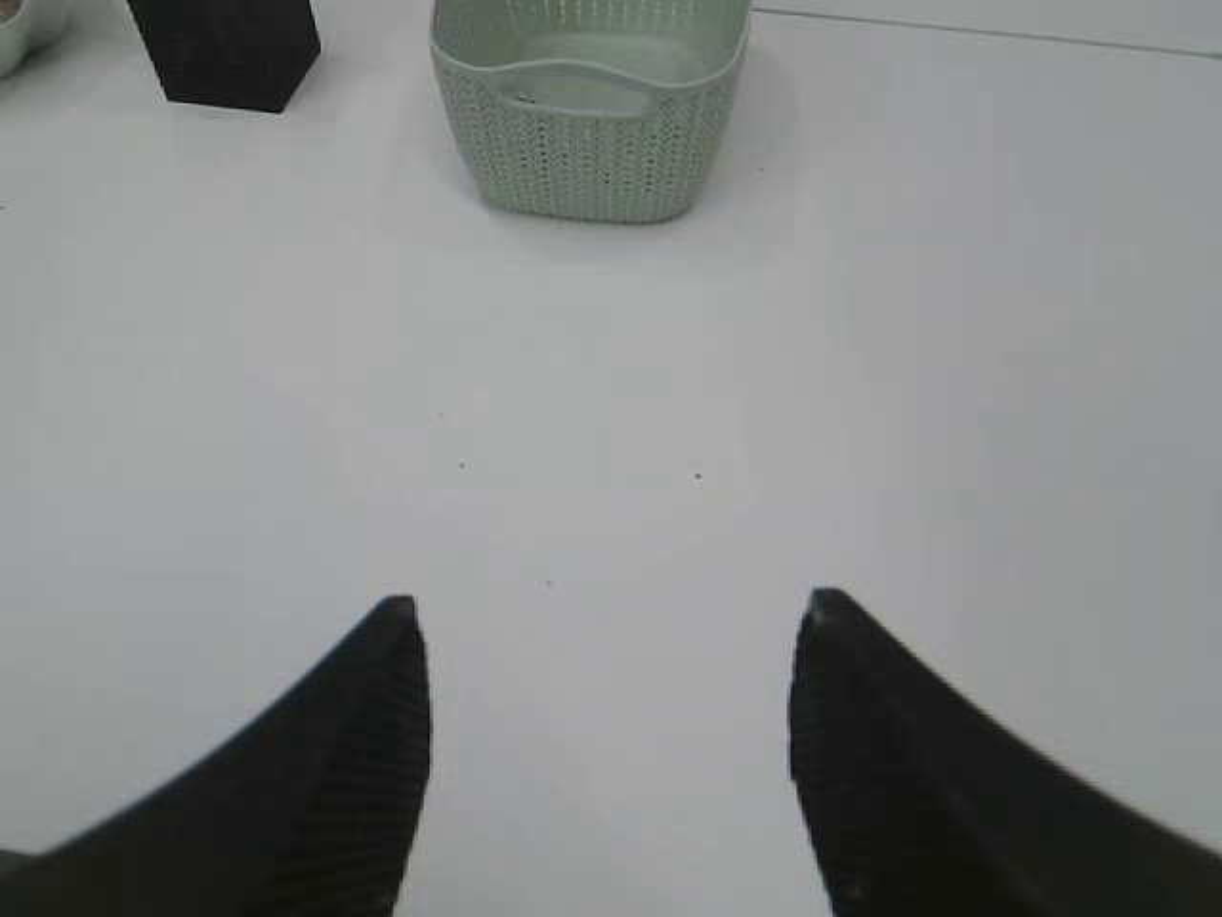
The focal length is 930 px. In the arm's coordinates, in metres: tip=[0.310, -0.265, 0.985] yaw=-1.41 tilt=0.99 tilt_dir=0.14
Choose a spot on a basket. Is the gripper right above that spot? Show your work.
Basket: at (583, 136)
Spot straight below the gripper: (573, 865)
Offset right in the picture: about 0.002 m
Offset up in the picture: about 0.308 m
Picture right, in the arm's axes = (cos(yaw), sin(yaw)) = (cos(-1.41), sin(-1.41)) = (0.160, -0.987)
Picture up, in the arm's axes = (-sin(yaw), cos(yaw)) = (0.987, 0.160)
Move = offset right * picture right + offset up * picture up = 0.002 * (0.160, -0.987) + 0.308 * (0.987, 0.160) = (0.304, 0.047) m
Target = tip + move = (0.310, -0.265) + (0.304, 0.047) = (0.614, -0.218) m
Length of the move = sqrt(0.304^2 + 0.047^2) = 0.308 m
Lined up (within 0.02 m)? 0.308 >= 0.02, so no
